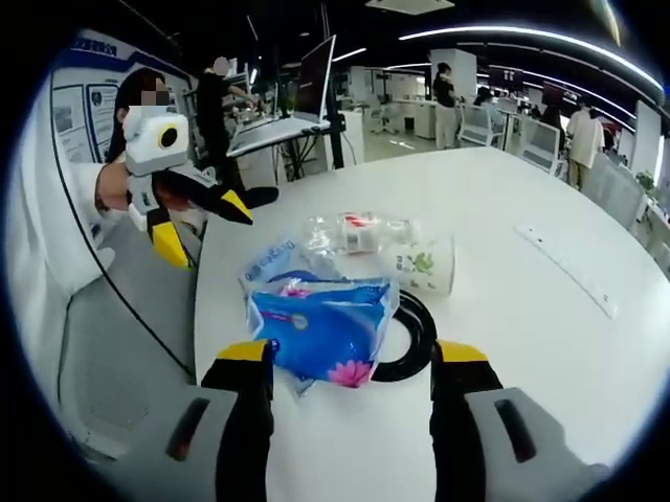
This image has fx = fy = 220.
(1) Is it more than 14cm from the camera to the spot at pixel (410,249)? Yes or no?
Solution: yes
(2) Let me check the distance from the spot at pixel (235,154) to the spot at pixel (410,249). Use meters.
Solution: about 0.437m
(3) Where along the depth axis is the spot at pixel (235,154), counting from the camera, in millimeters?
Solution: about 434mm
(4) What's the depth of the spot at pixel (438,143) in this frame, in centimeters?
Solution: about 318.4cm
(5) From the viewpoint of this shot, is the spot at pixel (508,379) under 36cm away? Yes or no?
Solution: yes
